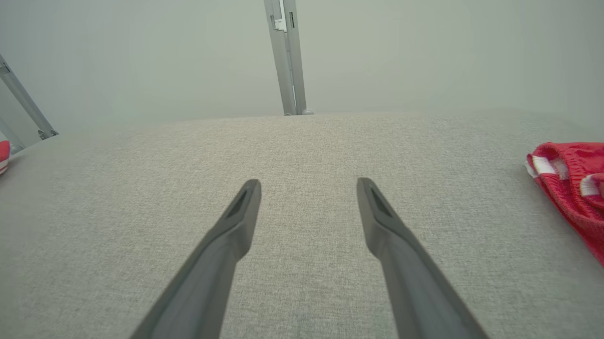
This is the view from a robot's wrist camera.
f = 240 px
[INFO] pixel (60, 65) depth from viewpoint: 75.2 centimetres.
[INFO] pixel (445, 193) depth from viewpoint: 23.1 centimetres.
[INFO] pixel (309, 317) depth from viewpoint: 16.1 centimetres.
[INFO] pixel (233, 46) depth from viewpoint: 65.1 centimetres.
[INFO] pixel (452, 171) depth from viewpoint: 25.6 centimetres.
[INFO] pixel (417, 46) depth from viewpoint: 59.4 centimetres.
